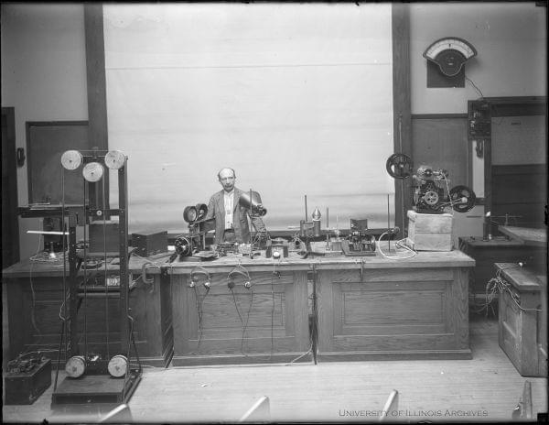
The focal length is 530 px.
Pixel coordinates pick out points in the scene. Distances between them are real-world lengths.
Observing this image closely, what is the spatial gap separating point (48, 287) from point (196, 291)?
51.8 inches

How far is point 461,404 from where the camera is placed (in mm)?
3959

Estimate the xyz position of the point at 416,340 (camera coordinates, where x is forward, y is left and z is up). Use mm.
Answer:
(4742, -1263, -1133)

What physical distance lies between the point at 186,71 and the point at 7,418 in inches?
176

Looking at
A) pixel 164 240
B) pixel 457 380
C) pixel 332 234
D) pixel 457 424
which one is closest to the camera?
pixel 457 424

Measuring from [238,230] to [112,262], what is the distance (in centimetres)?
169

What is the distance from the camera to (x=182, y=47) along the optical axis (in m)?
6.78

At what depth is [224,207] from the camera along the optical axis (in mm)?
6160

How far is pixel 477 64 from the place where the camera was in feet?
22.0

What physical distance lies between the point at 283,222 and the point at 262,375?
109 inches

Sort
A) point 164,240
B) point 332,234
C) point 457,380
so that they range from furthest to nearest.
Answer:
1. point 332,234
2. point 164,240
3. point 457,380

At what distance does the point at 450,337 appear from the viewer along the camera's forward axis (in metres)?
4.72

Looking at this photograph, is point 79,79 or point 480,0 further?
point 79,79

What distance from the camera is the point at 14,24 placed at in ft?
22.1

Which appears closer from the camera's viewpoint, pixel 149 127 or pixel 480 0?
pixel 480 0

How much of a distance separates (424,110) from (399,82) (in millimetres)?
476

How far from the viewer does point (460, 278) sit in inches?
184

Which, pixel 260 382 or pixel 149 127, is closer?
pixel 260 382

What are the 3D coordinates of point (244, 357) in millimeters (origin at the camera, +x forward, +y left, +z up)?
(4766, 265, -1293)

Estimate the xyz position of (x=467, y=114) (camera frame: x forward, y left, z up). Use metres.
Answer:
(6.75, -2.43, 1.24)

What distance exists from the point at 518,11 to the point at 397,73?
1.65m

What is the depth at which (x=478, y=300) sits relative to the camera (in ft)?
20.0

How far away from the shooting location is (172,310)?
4.74 m
